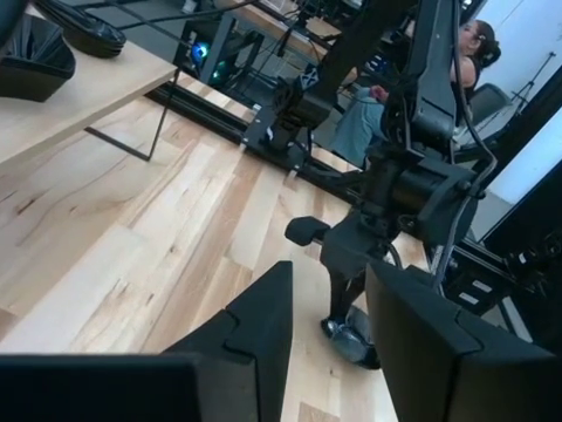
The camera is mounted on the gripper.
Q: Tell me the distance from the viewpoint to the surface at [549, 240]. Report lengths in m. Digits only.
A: 0.76
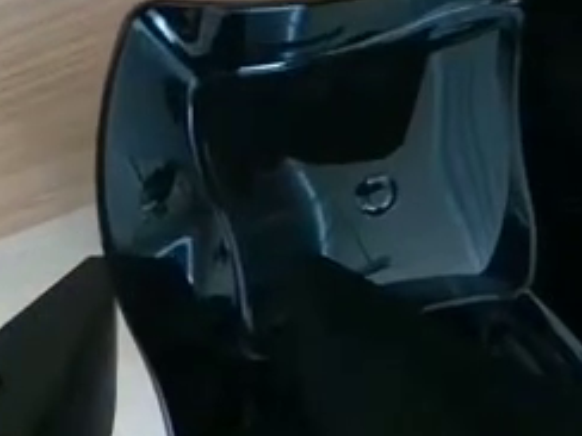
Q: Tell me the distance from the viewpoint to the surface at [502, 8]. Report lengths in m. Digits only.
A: 0.11
